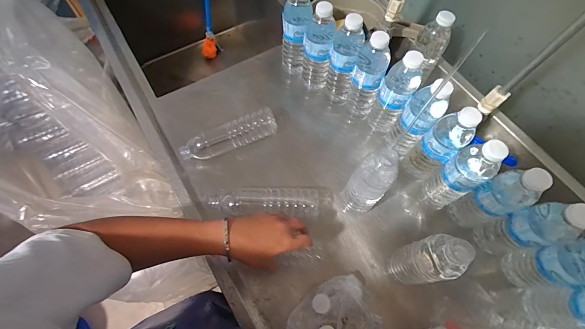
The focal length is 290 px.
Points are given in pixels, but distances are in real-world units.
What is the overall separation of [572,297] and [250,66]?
2.463 feet

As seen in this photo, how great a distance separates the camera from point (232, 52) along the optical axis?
125.5cm

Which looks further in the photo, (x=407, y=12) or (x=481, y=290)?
(x=407, y=12)

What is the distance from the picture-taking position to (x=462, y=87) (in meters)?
0.595

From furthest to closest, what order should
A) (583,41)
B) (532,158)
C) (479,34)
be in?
(479,34), (532,158), (583,41)

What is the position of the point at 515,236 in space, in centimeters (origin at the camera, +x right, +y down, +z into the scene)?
(34.9, 11.3, 44.7)

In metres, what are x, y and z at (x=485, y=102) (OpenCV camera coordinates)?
(0.320, -0.102, 0.473)

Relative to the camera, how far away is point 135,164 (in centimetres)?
73.6

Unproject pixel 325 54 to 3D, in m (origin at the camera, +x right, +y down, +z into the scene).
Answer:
(0.068, -0.229, 0.592)

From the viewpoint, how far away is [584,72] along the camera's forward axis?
478 millimetres

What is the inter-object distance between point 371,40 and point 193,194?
44.6 cm

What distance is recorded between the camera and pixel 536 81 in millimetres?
550

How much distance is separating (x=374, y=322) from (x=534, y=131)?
1.626ft

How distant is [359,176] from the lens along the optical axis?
0.461 metres

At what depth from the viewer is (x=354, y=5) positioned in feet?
2.324

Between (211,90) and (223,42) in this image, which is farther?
(223,42)

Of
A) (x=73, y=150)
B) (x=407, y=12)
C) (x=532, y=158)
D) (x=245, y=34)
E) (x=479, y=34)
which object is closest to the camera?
(x=532, y=158)

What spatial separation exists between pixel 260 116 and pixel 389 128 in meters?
0.281

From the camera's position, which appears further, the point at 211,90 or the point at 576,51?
the point at 211,90

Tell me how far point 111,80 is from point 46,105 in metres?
0.152

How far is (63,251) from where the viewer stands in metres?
0.317

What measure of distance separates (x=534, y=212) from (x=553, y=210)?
0.071 ft

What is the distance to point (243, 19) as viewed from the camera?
127.2 centimetres
